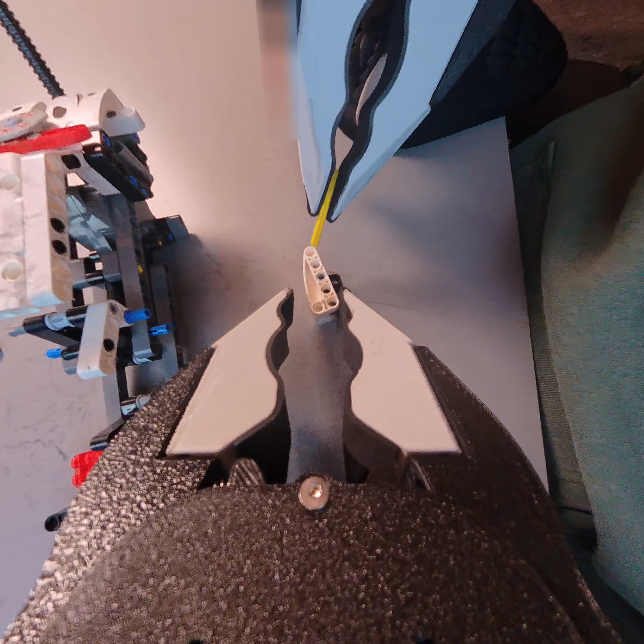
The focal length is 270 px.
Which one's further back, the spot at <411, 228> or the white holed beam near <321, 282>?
The spot at <411, 228>
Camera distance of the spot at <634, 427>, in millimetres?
117 mm
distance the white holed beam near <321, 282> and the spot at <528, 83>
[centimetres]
21.5 cm
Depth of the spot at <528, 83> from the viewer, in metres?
0.193 m
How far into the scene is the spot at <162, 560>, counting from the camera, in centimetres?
4.3 cm
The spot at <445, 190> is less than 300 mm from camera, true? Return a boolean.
True
